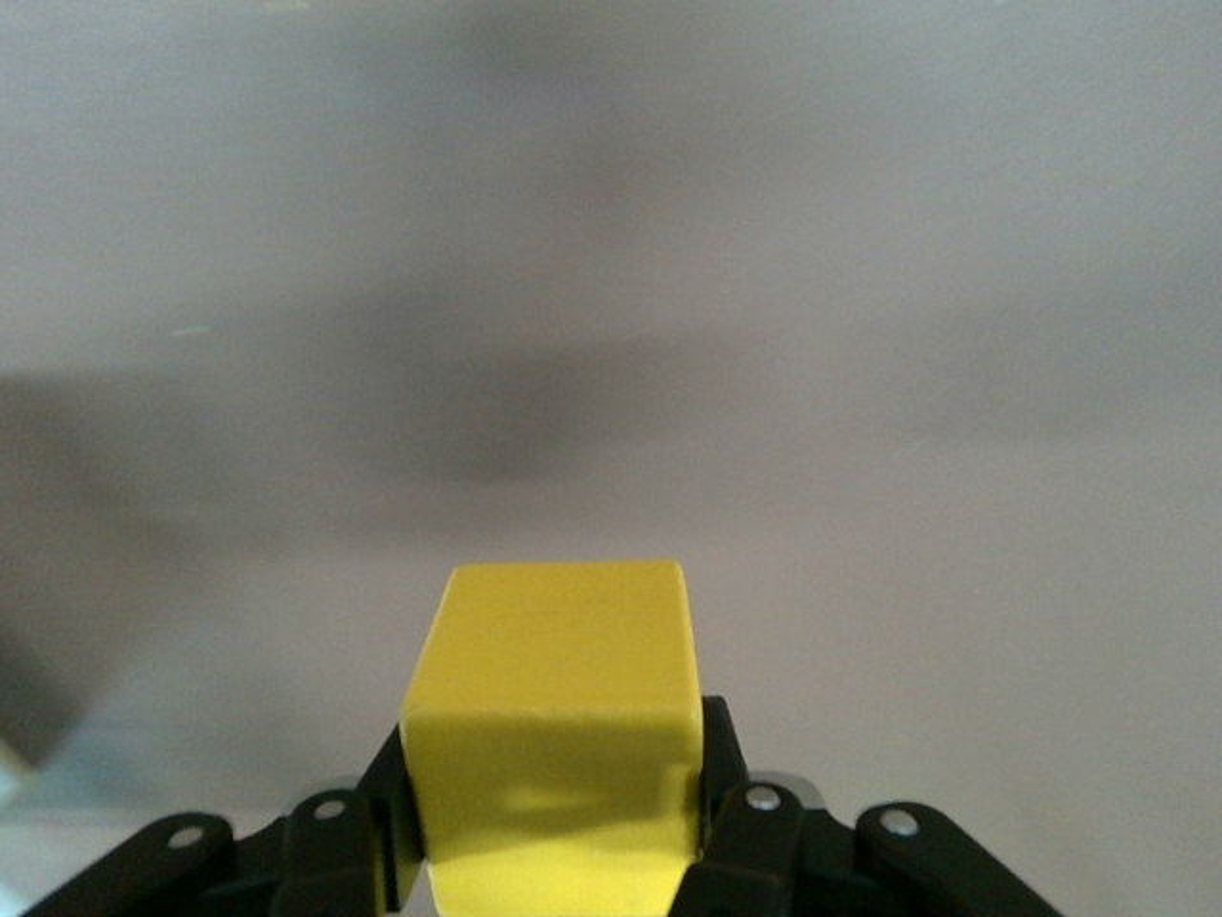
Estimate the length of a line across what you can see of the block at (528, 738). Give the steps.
Physical size ≈ 4.9 cm
Edges: (403, 738), (701, 738)
Apparent size = 701 - 403 = 298 px
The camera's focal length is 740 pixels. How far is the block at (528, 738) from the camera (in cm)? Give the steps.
Distance from the camera = focal length × physical size / apparent size = 740 × 4.9 / 298 = 12.2 cm
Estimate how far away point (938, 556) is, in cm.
31.8
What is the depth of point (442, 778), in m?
0.12
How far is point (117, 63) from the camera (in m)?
0.25
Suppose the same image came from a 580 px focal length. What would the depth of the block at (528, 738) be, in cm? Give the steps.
Distance from the camera = focal length × physical size / apparent size = 580 × 4.9 / 298 = 9.5 cm
